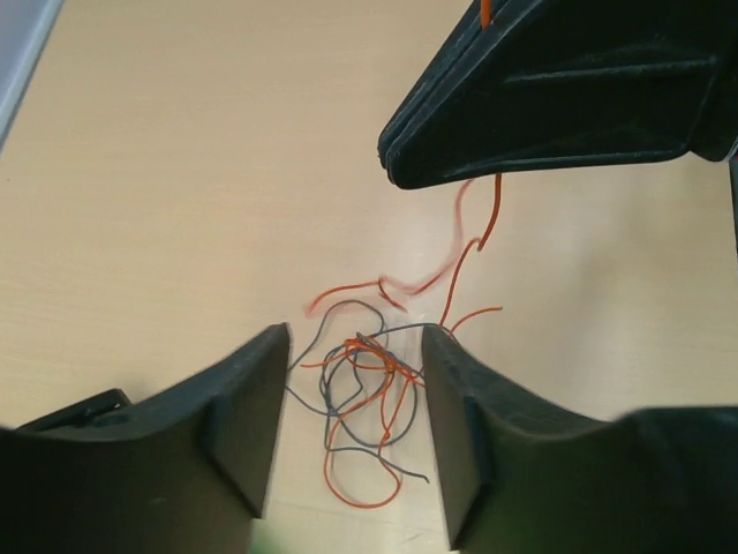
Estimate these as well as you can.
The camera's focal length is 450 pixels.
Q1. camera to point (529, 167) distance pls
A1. About 124 millimeters.

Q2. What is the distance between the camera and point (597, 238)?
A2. About 343 millimeters.

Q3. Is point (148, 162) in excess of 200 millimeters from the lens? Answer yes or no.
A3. Yes.

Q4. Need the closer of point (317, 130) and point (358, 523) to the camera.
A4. Point (358, 523).

